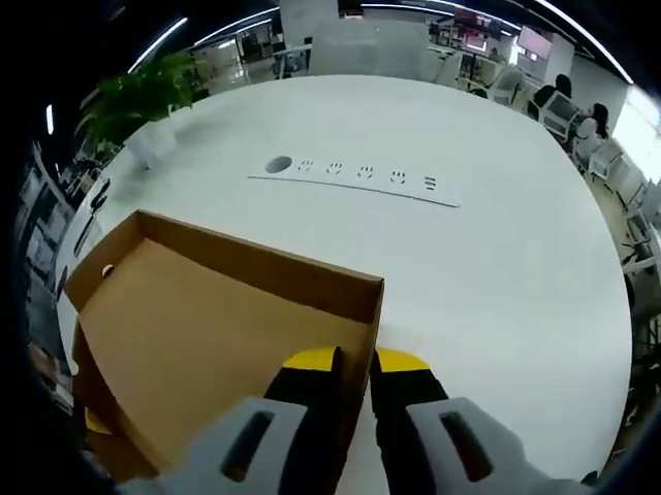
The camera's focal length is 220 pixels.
The range from the camera to the point at (311,411) is 6 cm.
In this image, the depth of the point at (273,193) is roughly 26 cm.
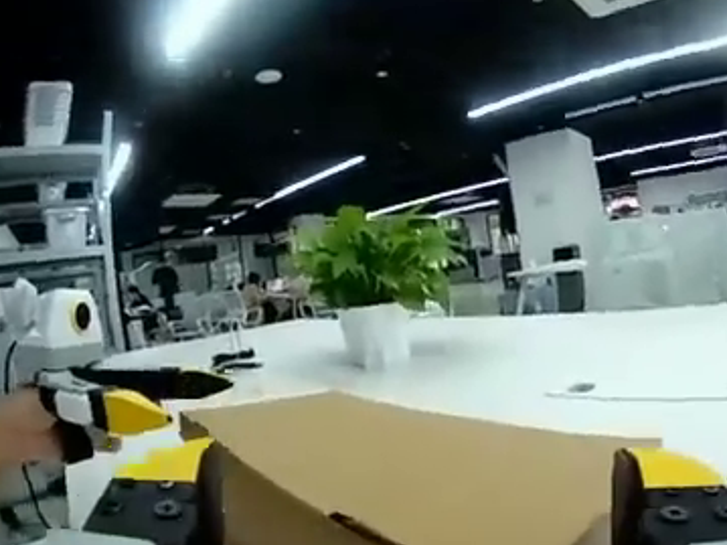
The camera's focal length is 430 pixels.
The range from the camera to the point at (88,106) is 292 cm.
In this image, the depth of the point at (570,221) is roughly 492 cm.
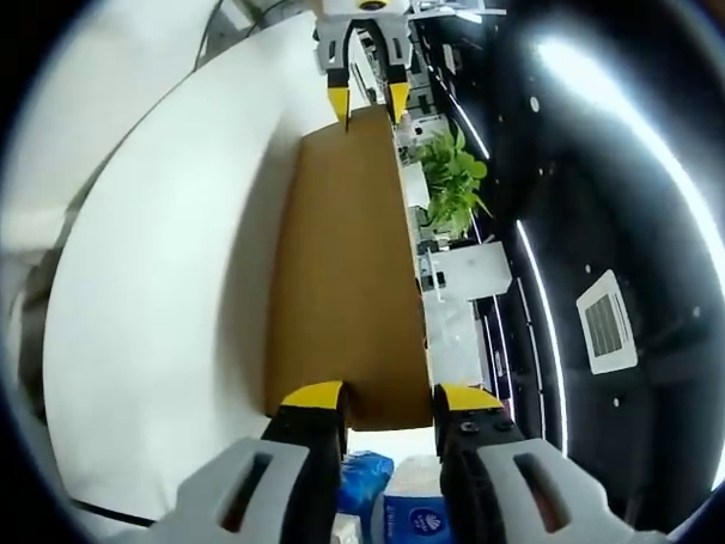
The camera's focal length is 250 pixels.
The range from the camera to the point at (494,272) is 501 cm.
In this image, the depth of the point at (312,144) is roughly 24 cm.
